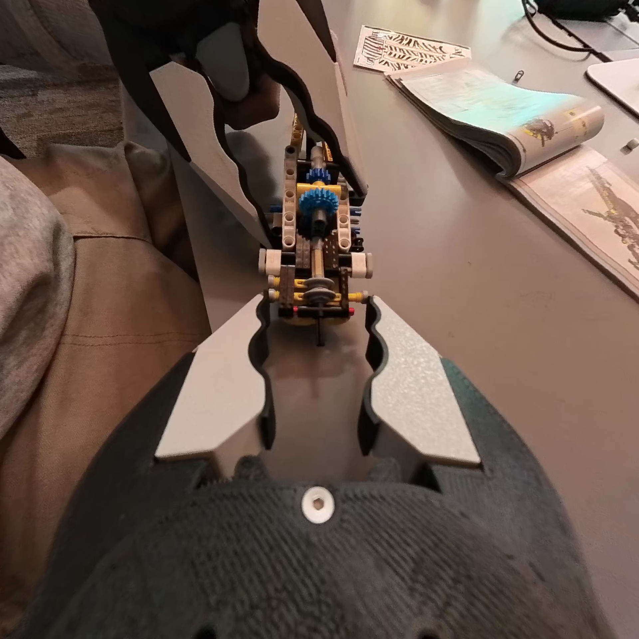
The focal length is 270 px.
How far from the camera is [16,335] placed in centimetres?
15.4

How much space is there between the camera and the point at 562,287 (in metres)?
0.206

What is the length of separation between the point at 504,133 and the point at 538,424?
0.236 metres

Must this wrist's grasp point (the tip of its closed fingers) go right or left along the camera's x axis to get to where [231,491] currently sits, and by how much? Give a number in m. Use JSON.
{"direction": "left", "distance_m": 0.017}

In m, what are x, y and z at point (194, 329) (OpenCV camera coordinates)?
(-0.098, 0.008, 0.210)

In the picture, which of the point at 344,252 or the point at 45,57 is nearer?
the point at 344,252

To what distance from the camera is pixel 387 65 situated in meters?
0.313

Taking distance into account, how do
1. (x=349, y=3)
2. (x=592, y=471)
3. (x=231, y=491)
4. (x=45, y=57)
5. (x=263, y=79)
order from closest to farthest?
(x=231, y=491) < (x=592, y=471) < (x=263, y=79) < (x=45, y=57) < (x=349, y=3)

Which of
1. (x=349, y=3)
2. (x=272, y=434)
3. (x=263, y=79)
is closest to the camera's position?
(x=272, y=434)

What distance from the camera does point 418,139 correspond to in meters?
0.264

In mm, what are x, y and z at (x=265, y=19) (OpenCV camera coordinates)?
(-26, -143, 128)

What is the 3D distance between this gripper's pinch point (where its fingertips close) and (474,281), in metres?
0.127

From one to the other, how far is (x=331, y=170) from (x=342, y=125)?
0.071 ft

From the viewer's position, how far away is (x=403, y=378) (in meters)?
0.082

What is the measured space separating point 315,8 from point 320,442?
21.8cm

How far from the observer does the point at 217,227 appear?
0.650 ft

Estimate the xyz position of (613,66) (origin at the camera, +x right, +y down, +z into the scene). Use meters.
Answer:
(0.398, -0.343, 0.363)

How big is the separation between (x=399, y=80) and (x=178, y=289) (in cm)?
32.1

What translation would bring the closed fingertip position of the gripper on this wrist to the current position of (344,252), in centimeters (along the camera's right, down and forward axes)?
(1.5, -2.4, 0.1)

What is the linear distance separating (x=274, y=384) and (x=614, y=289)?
10.65 inches

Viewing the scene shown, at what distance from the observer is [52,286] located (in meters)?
0.171

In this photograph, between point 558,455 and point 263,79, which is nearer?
point 558,455

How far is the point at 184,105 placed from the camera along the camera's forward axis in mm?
137

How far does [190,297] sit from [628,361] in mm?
326

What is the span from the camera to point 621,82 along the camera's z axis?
34.5cm

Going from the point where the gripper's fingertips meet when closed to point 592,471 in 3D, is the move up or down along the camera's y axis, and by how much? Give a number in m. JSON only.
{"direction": "down", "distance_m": 0.102}
